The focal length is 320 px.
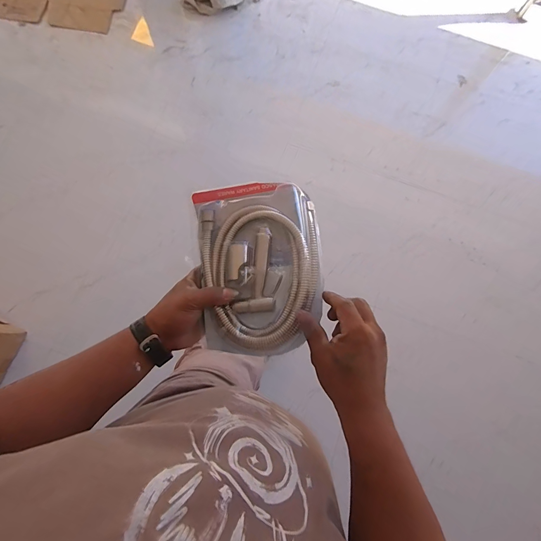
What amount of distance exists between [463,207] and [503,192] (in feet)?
0.735

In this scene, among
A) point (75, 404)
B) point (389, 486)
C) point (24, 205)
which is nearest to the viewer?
point (389, 486)

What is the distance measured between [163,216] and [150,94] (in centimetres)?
63.3

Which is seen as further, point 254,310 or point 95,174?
point 95,174

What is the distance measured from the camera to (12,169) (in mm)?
1249

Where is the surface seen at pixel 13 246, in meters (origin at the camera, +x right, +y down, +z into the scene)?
(-1.030, -0.095, 1.289)

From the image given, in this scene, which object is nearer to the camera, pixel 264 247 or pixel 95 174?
pixel 264 247

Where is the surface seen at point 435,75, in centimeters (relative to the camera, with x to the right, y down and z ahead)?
(84.6, -99.6, 164.8)

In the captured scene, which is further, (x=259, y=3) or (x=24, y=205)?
(x=259, y=3)

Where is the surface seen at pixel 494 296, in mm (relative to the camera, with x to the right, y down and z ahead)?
(955, 110, 1376)

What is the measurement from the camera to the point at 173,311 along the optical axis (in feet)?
1.307

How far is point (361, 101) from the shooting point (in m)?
1.574

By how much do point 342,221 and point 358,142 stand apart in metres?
0.402

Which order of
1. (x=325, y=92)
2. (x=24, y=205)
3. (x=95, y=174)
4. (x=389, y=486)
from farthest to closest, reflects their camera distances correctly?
(x=325, y=92) > (x=95, y=174) > (x=24, y=205) > (x=389, y=486)

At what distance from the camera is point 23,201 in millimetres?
1289

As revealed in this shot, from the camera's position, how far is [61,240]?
1341mm

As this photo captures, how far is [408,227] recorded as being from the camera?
144.4cm

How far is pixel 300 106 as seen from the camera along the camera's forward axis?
61.05 inches

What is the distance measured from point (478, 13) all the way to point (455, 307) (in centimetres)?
163.8

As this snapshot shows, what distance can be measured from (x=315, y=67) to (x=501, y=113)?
967mm

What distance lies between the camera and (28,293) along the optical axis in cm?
130.3

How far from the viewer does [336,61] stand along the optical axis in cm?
160.6

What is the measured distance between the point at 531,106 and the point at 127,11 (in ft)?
6.963
